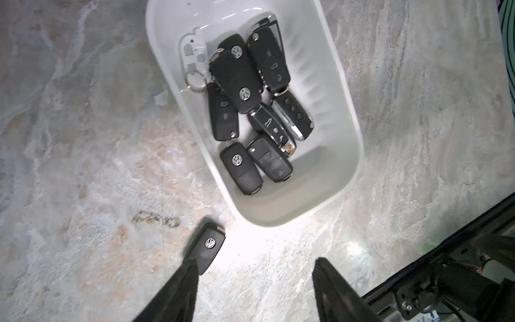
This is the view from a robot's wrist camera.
the car key seen at (236, 160) camera distance: 8.9in.
lateral correction for the car key seen at (236, 160): Left.
L/R of the top fob seen at (235, 74) w.r.t. gripper: Left.
